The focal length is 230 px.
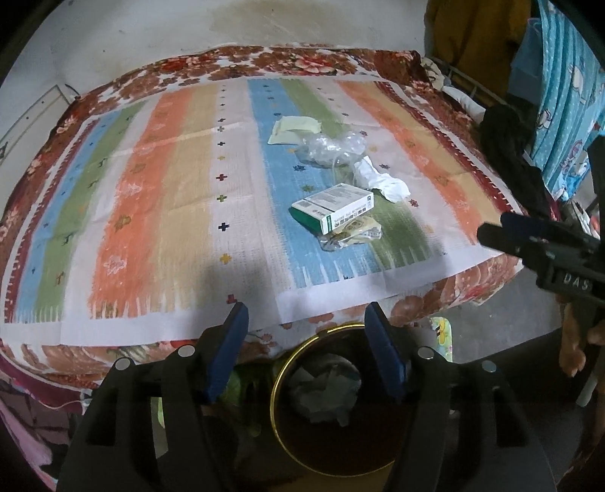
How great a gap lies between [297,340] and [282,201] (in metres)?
0.209

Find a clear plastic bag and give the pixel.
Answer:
[329,150]

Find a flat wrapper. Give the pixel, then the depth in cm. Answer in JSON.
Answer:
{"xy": [352, 235], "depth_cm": 29.3}

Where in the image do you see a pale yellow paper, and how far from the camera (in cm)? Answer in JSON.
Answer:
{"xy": [295, 129], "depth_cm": 42.4}

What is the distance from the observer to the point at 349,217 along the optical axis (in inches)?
12.12

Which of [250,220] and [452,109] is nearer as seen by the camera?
[250,220]

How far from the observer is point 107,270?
260 mm

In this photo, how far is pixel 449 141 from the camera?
0.587 m

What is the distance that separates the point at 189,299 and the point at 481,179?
71.9 cm

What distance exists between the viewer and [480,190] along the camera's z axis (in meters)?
0.457

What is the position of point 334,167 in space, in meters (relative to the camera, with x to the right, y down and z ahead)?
(0.054, -0.160, 0.424)

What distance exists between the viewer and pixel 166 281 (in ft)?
0.883

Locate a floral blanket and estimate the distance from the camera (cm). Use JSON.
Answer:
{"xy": [435, 303], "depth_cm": 35.5}

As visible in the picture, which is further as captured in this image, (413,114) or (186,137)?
(413,114)

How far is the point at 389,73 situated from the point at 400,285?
3.579ft

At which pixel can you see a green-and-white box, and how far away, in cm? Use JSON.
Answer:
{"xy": [333, 206], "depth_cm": 30.0}

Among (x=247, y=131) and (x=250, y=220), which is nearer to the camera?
(x=250, y=220)

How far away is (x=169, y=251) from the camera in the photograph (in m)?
0.293

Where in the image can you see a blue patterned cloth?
[560,114]

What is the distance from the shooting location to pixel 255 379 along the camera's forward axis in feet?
1.645

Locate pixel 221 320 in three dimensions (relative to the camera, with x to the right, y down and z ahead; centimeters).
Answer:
(-10.1, 8.3, 25.5)

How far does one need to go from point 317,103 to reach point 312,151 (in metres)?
0.324

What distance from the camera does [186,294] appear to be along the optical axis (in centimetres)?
26.4
